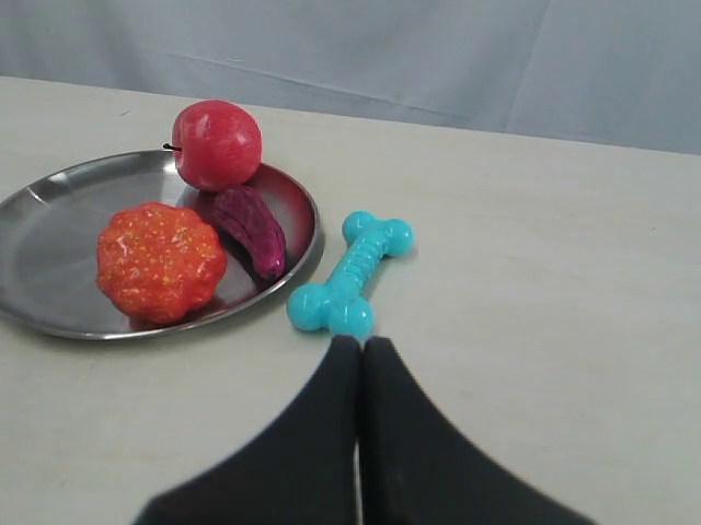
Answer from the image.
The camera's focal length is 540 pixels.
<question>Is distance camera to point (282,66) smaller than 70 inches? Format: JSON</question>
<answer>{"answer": true}</answer>
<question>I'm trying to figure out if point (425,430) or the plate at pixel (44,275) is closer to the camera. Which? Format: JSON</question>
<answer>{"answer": "point (425,430)"}</answer>
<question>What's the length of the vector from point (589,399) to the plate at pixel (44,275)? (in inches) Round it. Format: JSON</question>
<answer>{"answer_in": 15}</answer>
